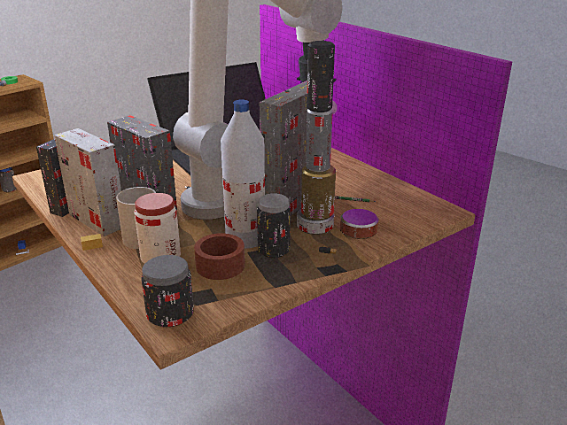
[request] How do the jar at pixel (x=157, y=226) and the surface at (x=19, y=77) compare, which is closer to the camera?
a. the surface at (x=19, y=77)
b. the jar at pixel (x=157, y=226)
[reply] b
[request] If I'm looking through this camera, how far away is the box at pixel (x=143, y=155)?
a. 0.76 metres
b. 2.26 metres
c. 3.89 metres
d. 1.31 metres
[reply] d
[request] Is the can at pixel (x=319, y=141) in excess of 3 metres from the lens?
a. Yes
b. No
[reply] b
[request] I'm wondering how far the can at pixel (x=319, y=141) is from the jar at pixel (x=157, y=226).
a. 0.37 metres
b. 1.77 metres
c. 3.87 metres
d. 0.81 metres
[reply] a
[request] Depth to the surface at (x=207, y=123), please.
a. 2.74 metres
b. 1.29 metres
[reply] b
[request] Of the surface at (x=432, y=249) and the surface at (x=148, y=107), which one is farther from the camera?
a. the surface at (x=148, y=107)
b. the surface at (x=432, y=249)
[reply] a
